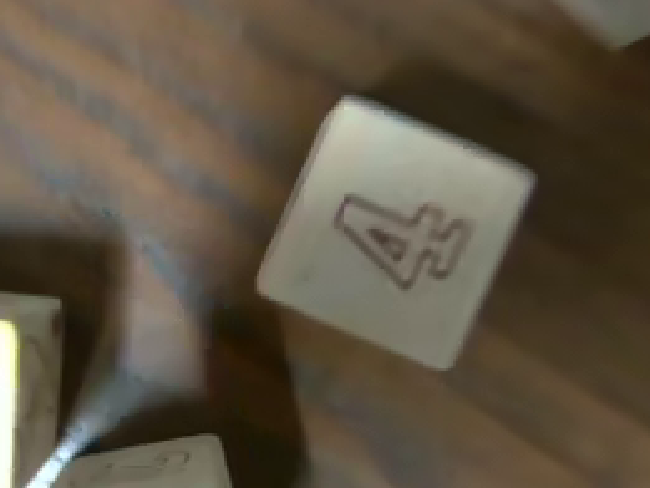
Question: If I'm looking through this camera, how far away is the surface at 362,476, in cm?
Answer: Approximately 14.7 cm

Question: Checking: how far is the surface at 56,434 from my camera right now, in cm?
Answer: Approximately 14.1 cm

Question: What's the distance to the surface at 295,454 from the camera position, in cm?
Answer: Approximately 14.6 cm

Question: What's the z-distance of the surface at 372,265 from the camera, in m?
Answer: Approximately 0.114 m

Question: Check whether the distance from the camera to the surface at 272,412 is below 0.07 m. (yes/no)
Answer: No

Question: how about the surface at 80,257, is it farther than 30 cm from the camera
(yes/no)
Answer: No

